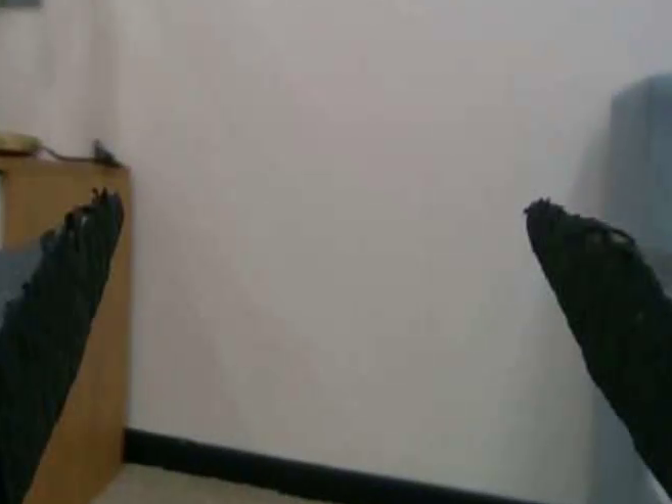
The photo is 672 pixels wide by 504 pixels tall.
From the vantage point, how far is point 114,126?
0.95m

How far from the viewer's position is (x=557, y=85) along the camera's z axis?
859 millimetres

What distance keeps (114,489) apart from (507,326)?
2.385ft

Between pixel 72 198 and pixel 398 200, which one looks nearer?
pixel 72 198

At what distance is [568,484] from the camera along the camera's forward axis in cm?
88.9

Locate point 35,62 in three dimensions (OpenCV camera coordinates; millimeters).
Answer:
(-624, -294, 964)

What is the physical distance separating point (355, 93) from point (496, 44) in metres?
0.24

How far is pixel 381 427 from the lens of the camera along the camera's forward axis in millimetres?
918

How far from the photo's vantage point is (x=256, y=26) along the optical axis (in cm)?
91.2

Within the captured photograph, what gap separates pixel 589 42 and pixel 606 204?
0.672 ft

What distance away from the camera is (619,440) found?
28.69 inches

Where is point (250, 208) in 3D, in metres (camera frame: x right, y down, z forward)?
(-0.162, -0.063, 0.928)

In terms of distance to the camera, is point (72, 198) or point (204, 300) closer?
point (72, 198)

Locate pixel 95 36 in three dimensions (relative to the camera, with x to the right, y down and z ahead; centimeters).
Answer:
(-48.5, -32.7, 94.8)

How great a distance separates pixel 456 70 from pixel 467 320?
1.068 feet

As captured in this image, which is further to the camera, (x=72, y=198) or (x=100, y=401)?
(x=100, y=401)

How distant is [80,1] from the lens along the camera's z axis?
37.34 inches

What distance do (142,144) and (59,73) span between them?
21.9cm

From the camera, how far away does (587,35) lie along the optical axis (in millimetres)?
849

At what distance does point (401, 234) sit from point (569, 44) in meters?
0.36

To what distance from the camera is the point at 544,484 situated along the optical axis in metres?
0.89
